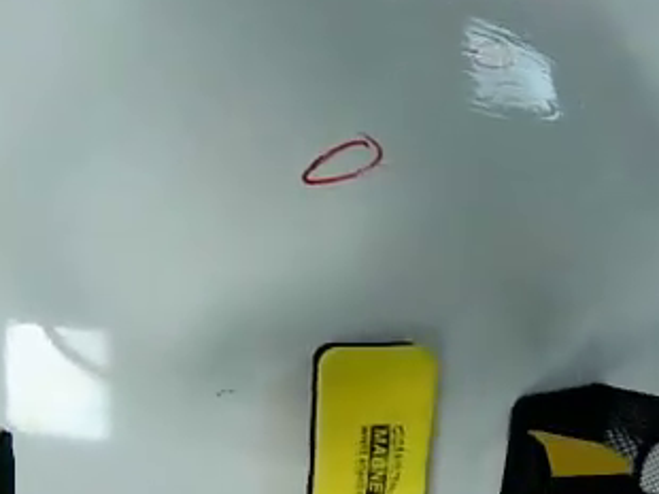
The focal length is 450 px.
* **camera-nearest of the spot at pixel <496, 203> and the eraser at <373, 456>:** The eraser at <373, 456>.
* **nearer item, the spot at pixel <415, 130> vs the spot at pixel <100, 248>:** The spot at pixel <100, 248>.
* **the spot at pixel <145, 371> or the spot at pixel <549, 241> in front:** The spot at pixel <145, 371>.
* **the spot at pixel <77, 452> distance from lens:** 0.18 m.
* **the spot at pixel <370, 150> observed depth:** 0.21 m.
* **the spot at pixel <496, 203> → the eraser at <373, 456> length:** 0.14 m.
